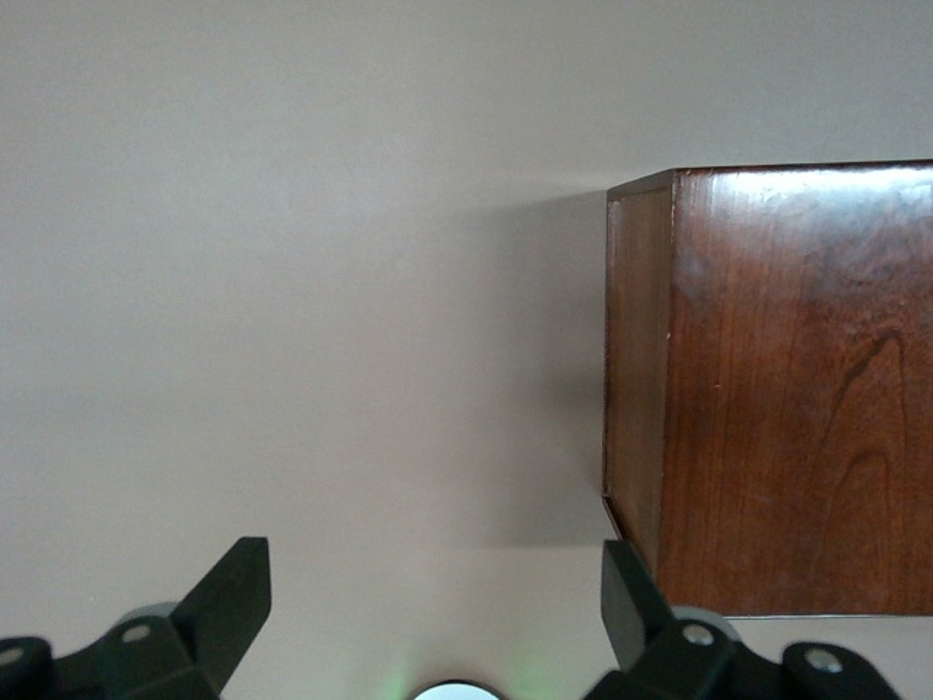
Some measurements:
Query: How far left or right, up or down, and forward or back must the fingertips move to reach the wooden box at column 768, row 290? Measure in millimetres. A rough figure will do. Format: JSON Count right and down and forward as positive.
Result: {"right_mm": 216, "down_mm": -87, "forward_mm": 234}
